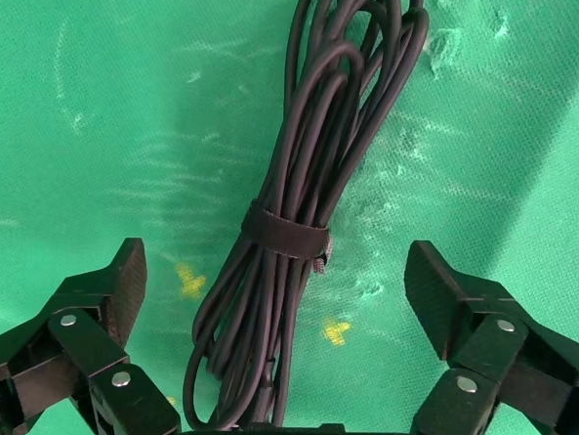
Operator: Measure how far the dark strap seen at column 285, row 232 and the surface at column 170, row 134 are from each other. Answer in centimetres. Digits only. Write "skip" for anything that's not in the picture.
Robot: 6.1
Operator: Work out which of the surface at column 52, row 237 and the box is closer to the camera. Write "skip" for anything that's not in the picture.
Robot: skip
